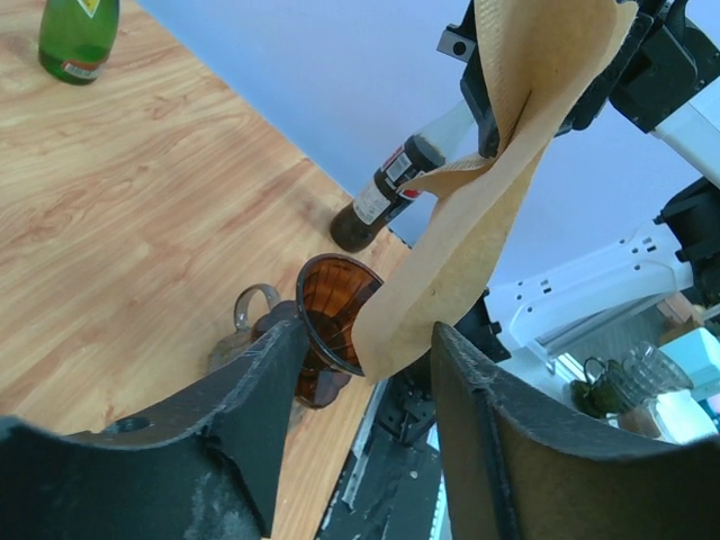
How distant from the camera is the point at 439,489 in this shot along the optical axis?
1.778ft

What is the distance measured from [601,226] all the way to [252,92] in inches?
24.22

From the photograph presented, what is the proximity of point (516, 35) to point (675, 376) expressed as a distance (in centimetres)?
83.6

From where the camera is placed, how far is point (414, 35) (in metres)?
0.706

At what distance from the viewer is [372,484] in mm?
496

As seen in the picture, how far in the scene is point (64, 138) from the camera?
0.513m

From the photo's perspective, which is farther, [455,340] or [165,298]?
[165,298]

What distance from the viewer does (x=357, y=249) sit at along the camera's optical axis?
2.309 feet

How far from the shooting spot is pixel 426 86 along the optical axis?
73.8 centimetres

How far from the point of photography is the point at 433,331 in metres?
0.139

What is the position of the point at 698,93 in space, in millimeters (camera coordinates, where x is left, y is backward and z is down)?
(-211, -299, -110)

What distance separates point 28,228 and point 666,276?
23.15 inches

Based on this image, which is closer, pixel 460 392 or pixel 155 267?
pixel 460 392

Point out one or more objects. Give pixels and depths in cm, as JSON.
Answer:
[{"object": "green bottle", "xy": [77, 38], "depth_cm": 51.7}]

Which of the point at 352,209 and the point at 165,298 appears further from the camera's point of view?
the point at 352,209

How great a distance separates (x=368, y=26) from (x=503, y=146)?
657 mm

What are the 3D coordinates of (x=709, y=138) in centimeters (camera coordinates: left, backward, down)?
(-24.5, -33.5, -9.2)

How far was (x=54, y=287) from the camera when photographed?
0.418 metres
